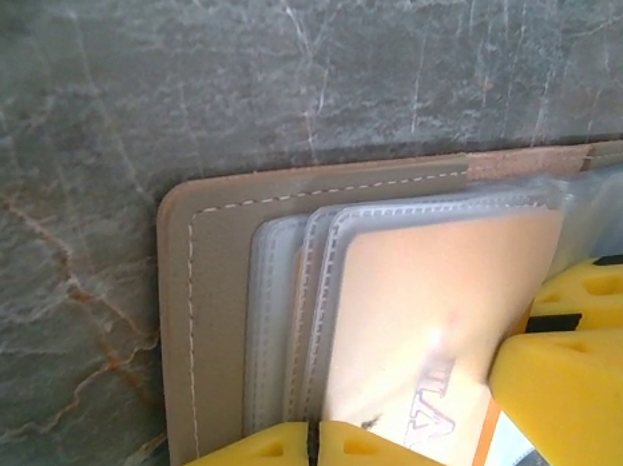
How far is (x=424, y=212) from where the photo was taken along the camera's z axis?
0.296ft

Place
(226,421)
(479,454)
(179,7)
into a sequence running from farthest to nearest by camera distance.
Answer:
(479,454)
(226,421)
(179,7)

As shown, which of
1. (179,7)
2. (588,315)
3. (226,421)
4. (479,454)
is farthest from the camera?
(479,454)

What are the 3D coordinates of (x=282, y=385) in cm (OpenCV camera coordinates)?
(-0.5, 2.6, 8.9)

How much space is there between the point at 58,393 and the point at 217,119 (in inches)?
1.71

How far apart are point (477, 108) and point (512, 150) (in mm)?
16

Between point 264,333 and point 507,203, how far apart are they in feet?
0.178

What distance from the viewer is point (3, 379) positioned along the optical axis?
0.216 feet

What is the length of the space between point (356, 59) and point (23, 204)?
0.161ft

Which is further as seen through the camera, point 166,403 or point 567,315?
point 567,315

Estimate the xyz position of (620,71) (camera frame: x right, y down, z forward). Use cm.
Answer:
(7.1, -3.7, 12.2)

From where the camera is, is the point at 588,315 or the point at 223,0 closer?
the point at 223,0

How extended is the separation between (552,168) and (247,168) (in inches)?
3.11

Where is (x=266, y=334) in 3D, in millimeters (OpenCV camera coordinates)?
(-7, 16, 83)

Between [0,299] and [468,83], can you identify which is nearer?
[0,299]

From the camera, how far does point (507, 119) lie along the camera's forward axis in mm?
105

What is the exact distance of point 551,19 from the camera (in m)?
0.100

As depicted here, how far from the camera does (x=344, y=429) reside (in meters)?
0.084

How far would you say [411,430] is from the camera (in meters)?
0.111

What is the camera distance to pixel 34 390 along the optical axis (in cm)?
6.9

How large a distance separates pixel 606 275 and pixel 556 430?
44 millimetres

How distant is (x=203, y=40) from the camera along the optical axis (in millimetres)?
64

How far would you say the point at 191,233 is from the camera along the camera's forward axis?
0.071 m
